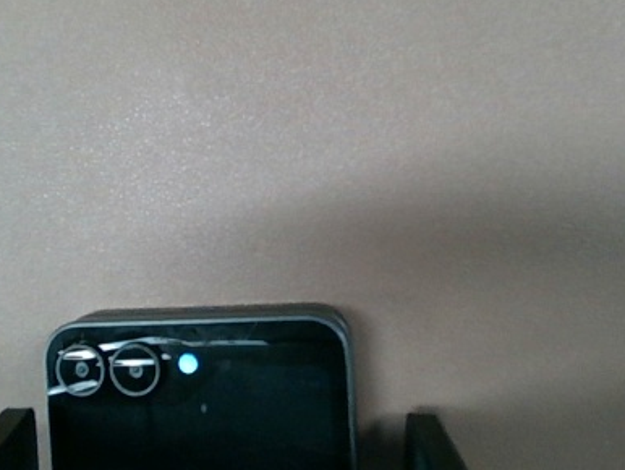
The left-right offset of the black phone at (204, 452) with respect to the end effector is 0.4cm to the left.
